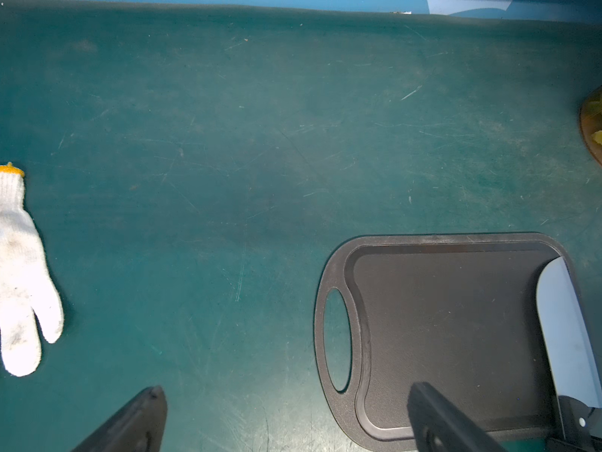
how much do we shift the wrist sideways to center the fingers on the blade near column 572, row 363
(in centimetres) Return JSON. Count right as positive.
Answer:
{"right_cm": 31.1}
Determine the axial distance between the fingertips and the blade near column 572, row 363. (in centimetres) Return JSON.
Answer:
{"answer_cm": 12.6}
